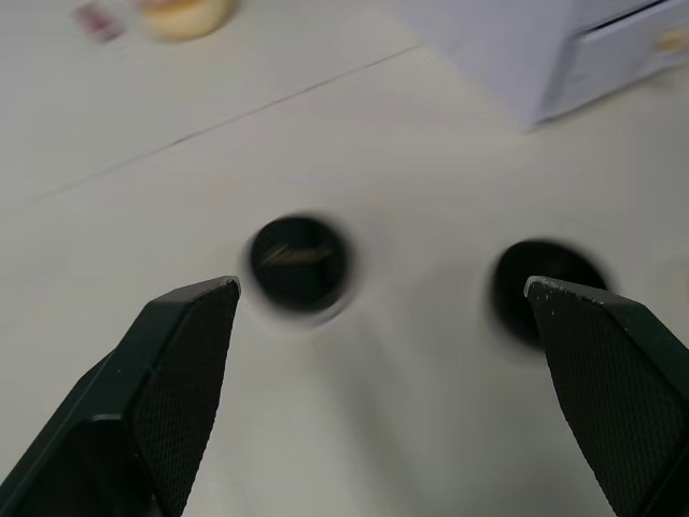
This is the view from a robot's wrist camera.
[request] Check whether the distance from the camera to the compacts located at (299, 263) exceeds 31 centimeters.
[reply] No
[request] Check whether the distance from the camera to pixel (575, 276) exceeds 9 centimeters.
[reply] Yes
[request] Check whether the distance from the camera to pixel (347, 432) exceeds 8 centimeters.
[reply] Yes
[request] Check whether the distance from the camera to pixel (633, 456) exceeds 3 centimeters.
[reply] Yes
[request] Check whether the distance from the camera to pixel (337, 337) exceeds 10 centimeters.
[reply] Yes
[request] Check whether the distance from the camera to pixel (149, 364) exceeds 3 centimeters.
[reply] Yes
